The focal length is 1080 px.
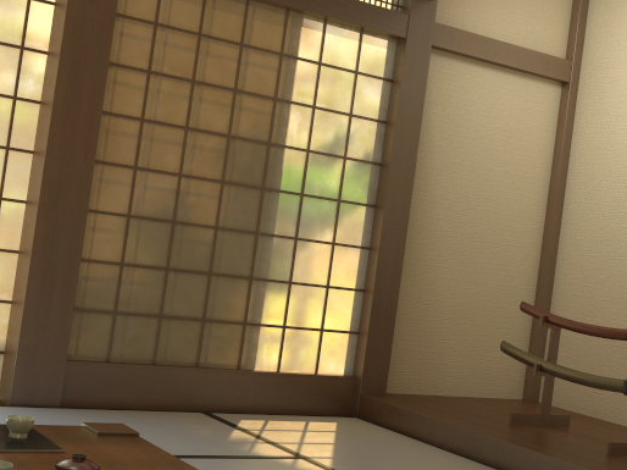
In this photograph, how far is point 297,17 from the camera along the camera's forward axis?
19.7ft

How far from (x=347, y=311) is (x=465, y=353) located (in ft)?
3.10

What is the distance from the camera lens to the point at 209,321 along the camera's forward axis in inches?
230

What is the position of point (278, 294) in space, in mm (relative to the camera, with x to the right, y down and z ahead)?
(-195, 333, 6062)

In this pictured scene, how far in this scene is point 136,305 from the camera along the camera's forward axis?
5.60 meters

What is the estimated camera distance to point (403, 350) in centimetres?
654

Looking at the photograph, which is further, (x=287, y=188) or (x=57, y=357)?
(x=287, y=188)

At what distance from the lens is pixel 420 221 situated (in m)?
6.54

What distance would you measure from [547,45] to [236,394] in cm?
306

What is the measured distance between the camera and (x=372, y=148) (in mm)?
6341

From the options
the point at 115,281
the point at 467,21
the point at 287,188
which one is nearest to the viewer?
the point at 115,281

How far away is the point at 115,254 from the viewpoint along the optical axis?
5.52m

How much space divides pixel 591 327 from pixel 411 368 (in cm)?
128

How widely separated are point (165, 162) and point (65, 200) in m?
0.61

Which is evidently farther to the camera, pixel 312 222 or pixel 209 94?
pixel 312 222

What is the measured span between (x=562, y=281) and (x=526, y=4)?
5.90 feet

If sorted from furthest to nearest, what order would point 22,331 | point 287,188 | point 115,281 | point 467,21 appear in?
point 467,21, point 287,188, point 115,281, point 22,331

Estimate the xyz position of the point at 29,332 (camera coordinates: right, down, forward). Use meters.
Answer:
(-1.36, 0.47, 5.21)

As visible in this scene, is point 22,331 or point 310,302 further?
point 310,302

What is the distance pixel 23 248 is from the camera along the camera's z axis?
5290 mm

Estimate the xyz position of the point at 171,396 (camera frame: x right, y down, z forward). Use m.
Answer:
(-0.74, 0.84, 5.70)

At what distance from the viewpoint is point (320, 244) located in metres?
6.19

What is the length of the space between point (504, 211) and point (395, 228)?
3.03 ft
